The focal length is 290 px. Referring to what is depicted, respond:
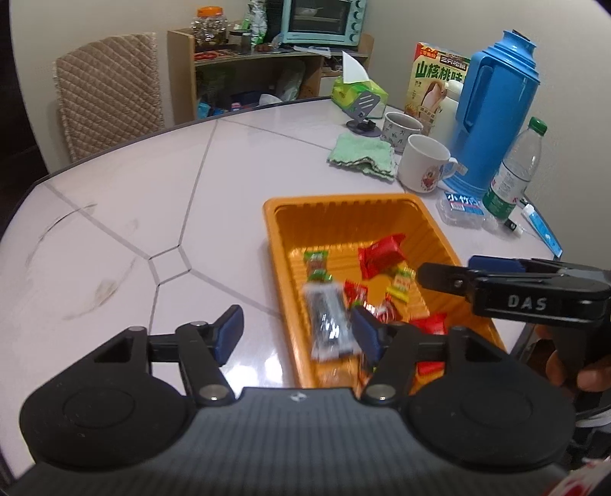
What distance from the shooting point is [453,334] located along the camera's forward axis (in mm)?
84

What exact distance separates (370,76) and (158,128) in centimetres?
106.7

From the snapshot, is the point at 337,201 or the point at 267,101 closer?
the point at 337,201

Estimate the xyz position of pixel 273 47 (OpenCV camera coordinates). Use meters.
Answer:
(-0.104, -0.834, 1.013)

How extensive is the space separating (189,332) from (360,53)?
1524 millimetres

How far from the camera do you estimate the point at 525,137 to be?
327 millimetres

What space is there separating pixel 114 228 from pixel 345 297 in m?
0.342

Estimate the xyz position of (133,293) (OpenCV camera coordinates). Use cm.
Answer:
(-20.1, 6.3, 30.2)

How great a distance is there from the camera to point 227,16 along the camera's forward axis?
101.5 centimetres

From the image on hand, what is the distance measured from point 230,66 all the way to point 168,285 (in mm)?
1346

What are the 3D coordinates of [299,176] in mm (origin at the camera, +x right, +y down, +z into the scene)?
(1, -111, 483)

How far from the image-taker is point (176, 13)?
885mm

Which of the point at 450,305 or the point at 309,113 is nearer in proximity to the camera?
the point at 450,305

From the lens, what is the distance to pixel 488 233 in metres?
0.445

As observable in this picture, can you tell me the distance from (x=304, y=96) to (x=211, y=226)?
1.144m

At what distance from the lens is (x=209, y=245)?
364mm

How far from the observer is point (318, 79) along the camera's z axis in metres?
1.171

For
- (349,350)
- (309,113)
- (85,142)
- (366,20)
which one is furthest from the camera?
(366,20)

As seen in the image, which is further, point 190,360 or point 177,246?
point 177,246

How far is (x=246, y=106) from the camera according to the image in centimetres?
120.6

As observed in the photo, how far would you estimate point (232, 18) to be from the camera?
103.1 cm

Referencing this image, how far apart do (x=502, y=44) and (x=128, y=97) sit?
1.199m

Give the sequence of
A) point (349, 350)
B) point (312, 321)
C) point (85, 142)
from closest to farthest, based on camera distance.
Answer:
point (349, 350) → point (312, 321) → point (85, 142)
